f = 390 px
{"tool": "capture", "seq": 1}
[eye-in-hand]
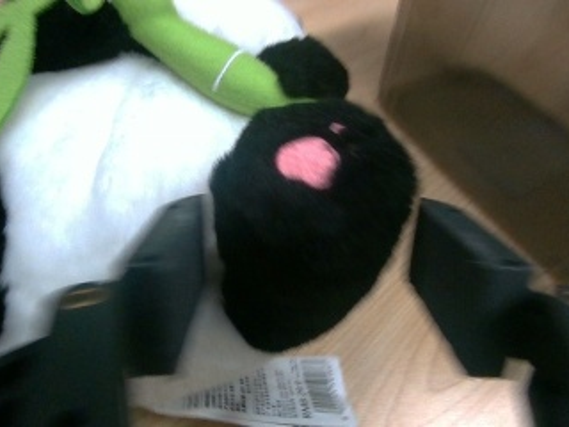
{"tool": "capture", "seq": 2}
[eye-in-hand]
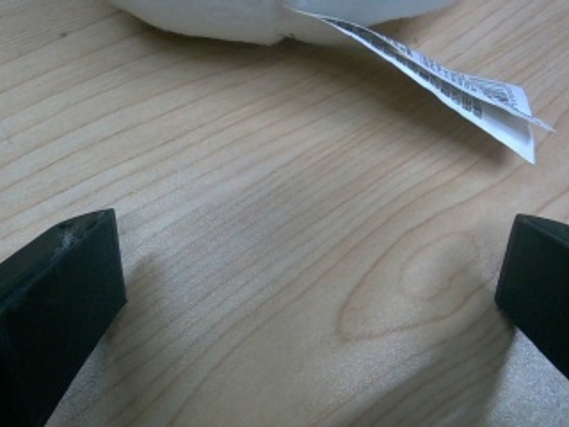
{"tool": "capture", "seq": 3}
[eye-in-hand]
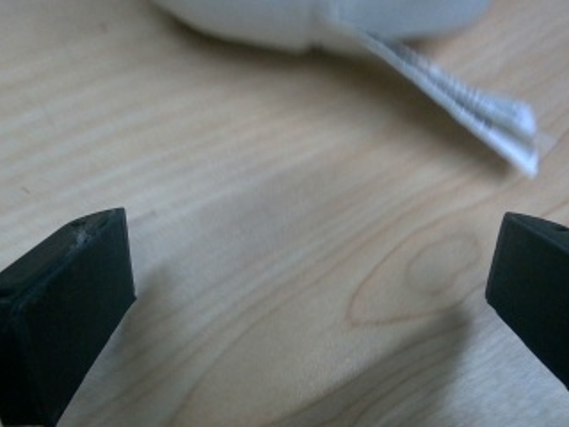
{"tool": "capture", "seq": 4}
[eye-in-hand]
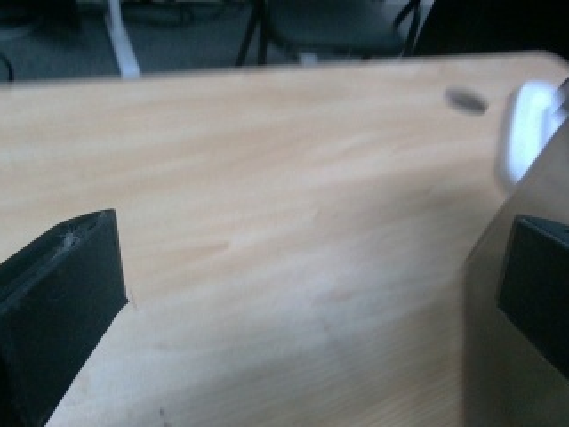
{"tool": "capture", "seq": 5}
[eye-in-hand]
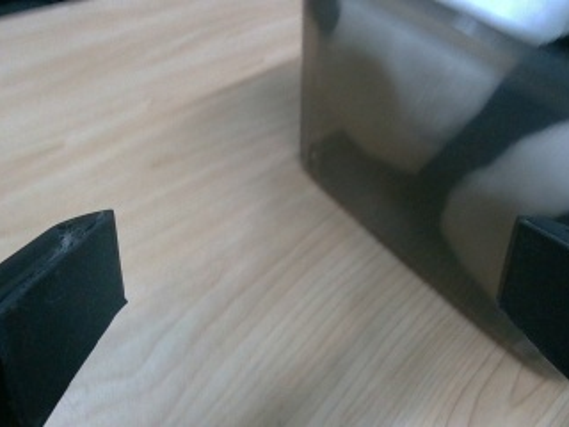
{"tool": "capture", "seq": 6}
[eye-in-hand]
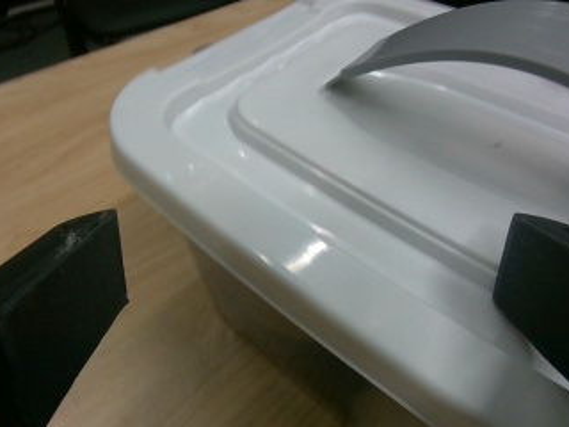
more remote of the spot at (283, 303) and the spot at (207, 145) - the spot at (207, 145)
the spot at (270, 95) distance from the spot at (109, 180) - 0.188 m
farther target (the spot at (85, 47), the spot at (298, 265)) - the spot at (85, 47)
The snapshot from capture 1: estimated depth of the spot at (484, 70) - 0.198 m
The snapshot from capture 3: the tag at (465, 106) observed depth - 0.129 m
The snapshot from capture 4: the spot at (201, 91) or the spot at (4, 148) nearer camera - the spot at (4, 148)
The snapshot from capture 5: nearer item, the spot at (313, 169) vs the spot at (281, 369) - the spot at (281, 369)
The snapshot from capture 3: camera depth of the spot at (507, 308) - 0.085 m
